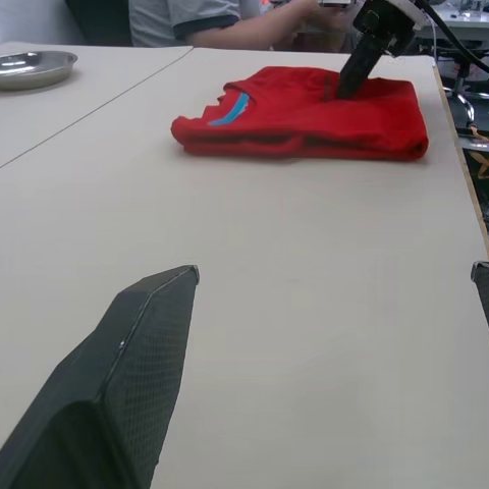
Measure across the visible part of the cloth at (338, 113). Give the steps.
Real size ≈ 22.1 cm
Edge pixels: (205, 110), (421, 115)
Apparent size = √((421 − 205)² + (115 − 110)²) = 216 px
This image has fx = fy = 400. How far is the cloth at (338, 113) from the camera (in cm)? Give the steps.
Depth = focal length × real size ÷ apparent size = 400 × 22.1 ÷ 216 = 40.9 cm
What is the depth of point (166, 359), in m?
0.076
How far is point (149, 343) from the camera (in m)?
0.069
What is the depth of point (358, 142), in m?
0.355
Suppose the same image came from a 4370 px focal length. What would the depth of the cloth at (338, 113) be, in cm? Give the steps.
Depth = focal length × real size ÷ apparent size = 4370 × 22.1 ÷ 216 = 447.1 cm
